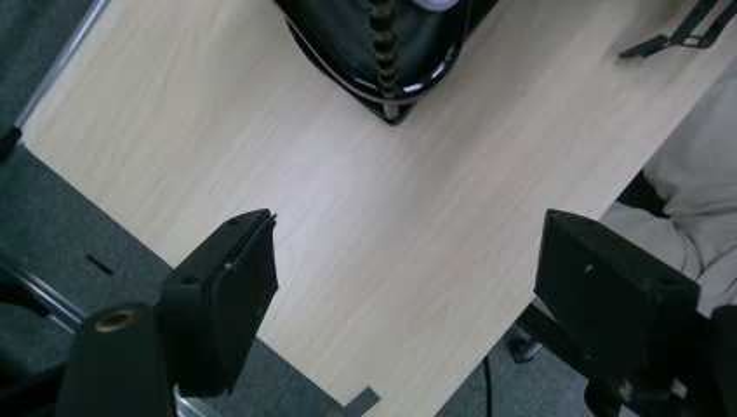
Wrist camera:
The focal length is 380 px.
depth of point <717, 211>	20.0 inches
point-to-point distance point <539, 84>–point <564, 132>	2.3 inches
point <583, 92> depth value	16.1 inches
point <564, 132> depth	16.2 inches
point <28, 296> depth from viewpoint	46.1 inches
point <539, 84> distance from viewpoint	16.2 inches
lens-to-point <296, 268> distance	17.3 inches
